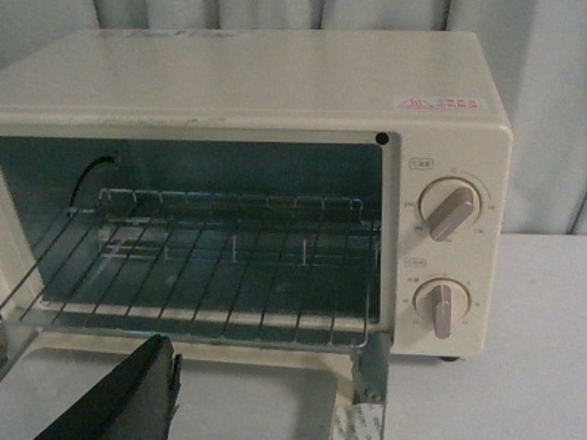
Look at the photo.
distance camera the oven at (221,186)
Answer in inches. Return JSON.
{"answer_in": 22.4}

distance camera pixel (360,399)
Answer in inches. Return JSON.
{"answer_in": 16.2}

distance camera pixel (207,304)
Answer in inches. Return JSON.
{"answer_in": 18.4}

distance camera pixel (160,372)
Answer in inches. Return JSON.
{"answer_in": 3.8}

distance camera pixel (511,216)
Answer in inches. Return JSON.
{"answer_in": 22.9}

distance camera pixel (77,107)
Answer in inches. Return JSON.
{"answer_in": 14.6}

